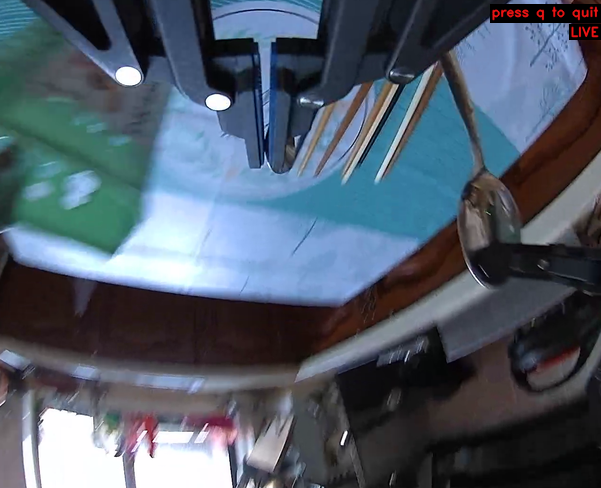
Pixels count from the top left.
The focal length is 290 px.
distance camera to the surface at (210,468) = 113.7 cm
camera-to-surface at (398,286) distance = 64.7 cm
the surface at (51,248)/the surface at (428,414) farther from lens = The surface at (428,414)
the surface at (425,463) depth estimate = 84.5 cm
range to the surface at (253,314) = 101.0 cm
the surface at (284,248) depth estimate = 42.2 cm
